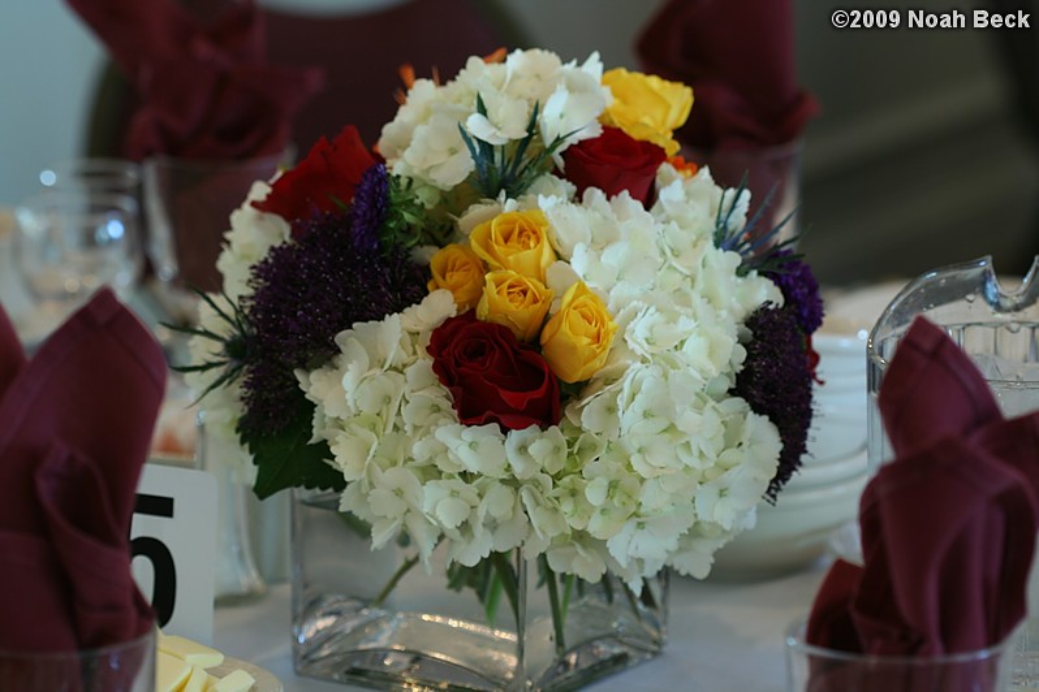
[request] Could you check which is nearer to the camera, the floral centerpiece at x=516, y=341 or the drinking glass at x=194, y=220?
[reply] floral centerpiece
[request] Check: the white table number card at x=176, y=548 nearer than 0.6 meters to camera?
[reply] no
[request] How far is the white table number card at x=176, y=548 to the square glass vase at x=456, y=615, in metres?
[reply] 0.129
